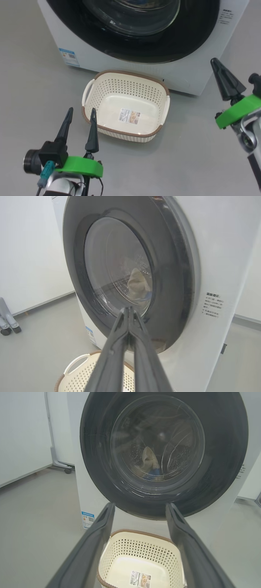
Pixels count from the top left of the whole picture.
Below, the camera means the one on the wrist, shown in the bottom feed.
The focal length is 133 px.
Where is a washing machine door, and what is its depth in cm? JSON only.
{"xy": [96, 446], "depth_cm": 43.9}
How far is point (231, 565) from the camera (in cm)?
60.7
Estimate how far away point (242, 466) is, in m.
0.38
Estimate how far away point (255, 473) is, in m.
0.99
